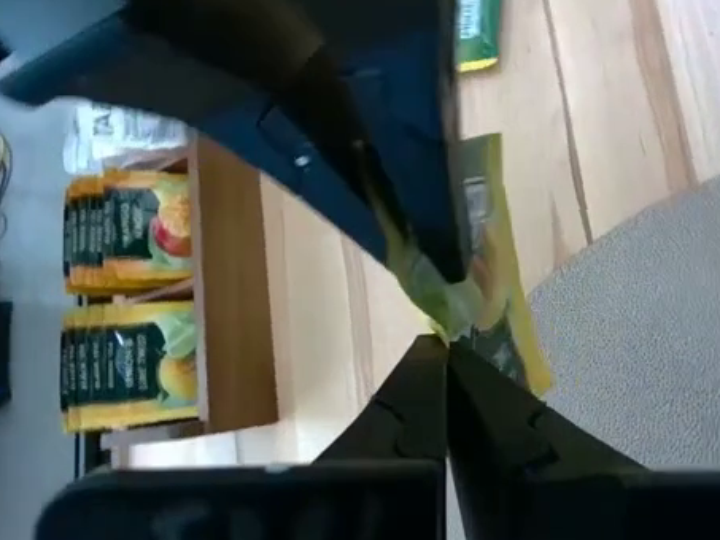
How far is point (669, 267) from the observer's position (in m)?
0.197

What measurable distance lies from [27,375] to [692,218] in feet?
8.416

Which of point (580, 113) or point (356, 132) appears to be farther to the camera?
point (580, 113)

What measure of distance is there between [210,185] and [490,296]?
22.7cm

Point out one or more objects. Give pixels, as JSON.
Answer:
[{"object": "yellow sachet", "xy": [472, 342]}]

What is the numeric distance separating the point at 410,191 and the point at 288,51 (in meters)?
0.033

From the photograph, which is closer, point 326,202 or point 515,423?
point 515,423

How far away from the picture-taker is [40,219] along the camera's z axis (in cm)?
233.2

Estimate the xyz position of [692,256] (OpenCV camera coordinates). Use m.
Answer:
(0.132, -0.005, 0.193)

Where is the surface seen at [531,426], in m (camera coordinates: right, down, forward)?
(0.023, 0.021, 0.067)

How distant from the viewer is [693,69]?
20.0 cm

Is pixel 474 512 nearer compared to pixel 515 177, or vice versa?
pixel 474 512

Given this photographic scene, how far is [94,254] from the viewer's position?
303mm

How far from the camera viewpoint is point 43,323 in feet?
7.229

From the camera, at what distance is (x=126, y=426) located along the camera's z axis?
293 mm

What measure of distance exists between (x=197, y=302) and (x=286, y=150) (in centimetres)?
21.1

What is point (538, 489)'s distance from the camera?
0.053m

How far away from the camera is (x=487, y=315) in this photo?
120mm
